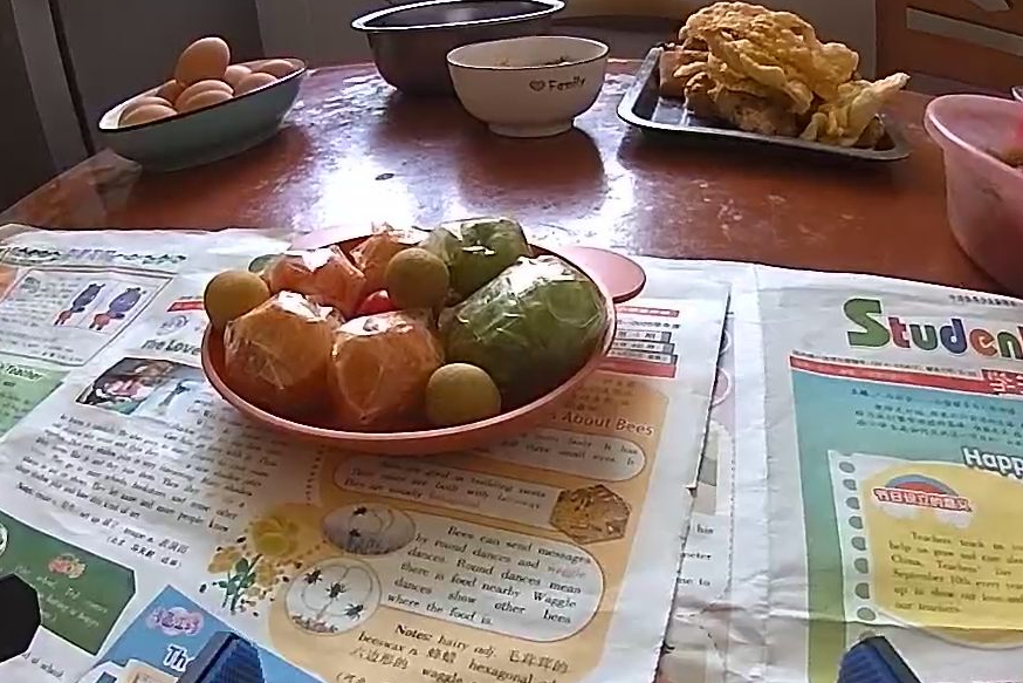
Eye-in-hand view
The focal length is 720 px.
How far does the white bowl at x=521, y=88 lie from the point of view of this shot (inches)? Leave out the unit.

16.7

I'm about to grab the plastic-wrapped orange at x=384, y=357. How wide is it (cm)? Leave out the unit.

3.3

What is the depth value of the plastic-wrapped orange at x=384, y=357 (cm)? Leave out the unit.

21.6

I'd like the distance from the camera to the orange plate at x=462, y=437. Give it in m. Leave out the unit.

0.208

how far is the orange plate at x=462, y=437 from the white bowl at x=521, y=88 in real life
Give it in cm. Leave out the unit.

31.6

